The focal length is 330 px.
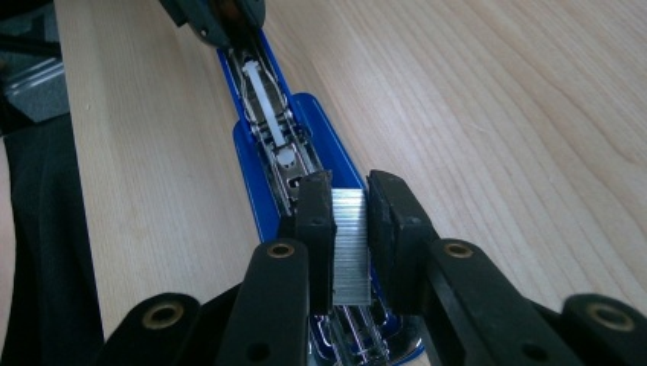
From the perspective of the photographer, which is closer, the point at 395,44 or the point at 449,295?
the point at 449,295

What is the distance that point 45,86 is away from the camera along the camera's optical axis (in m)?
1.13

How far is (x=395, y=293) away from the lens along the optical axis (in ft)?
0.26

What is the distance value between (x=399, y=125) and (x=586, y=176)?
0.09 meters

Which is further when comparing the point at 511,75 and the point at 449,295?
the point at 511,75

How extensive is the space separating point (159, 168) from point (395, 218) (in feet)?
0.51

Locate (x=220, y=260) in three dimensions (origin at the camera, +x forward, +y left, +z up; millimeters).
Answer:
(163, 50, -38)

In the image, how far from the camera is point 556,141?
15.5cm

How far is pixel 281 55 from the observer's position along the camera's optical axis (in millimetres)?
197

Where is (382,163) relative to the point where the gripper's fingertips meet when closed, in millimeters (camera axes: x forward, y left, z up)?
(53, -21, 16)

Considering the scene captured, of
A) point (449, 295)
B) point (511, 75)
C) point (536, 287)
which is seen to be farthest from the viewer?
point (511, 75)

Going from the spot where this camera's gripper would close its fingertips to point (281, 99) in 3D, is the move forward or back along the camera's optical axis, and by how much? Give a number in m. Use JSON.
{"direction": "forward", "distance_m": 0.037}

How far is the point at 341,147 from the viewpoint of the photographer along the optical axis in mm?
160

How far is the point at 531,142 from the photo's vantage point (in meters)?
0.16

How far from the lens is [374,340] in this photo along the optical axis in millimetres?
104

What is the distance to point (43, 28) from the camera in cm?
125.2

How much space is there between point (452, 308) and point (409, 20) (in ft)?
0.58

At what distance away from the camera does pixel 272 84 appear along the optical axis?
0.15 metres

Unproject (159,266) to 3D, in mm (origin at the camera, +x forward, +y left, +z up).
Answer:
(168, 83, -42)

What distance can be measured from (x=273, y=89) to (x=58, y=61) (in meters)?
1.41

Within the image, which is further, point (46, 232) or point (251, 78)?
point (46, 232)

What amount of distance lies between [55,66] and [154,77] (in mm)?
1305

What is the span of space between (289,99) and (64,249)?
0.613 ft

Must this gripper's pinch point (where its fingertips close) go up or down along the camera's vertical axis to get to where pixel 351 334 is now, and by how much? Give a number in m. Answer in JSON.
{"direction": "down", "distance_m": 0.040}

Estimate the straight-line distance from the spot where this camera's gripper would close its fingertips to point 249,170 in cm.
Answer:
6.8

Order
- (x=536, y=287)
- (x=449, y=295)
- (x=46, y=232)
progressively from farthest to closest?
(x=46, y=232) → (x=536, y=287) → (x=449, y=295)

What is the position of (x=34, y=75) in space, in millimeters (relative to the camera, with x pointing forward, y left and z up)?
(1159, 1015, 377)
